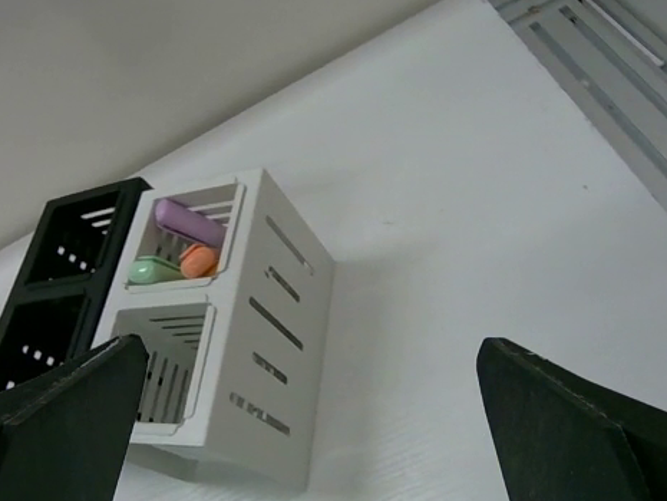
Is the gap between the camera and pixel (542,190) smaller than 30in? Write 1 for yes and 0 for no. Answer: 1
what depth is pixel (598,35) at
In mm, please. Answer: Somewhere near 510mm.
